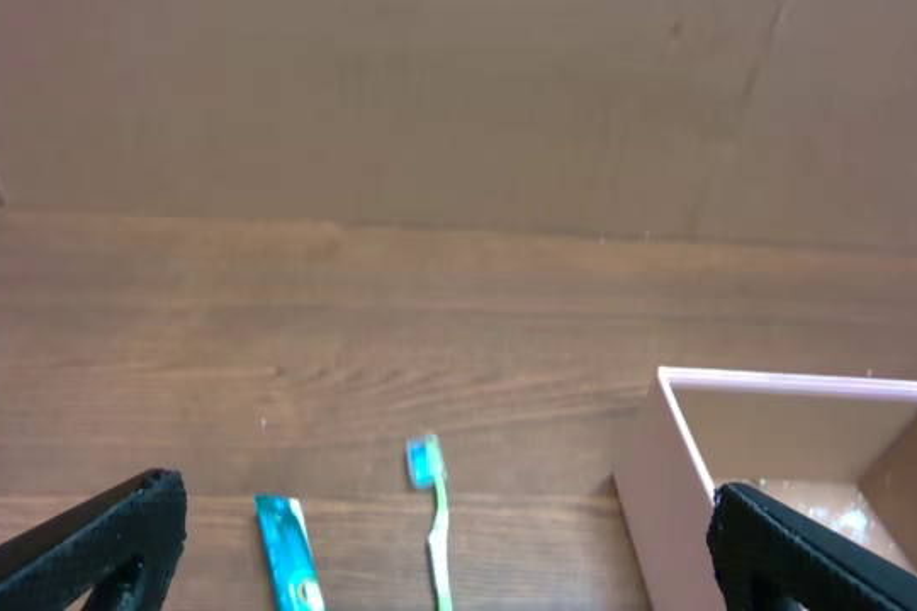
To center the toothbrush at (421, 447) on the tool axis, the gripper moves 0.6 inches to the left and 7.2 inches down.
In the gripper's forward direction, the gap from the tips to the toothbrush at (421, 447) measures 9.0 inches.
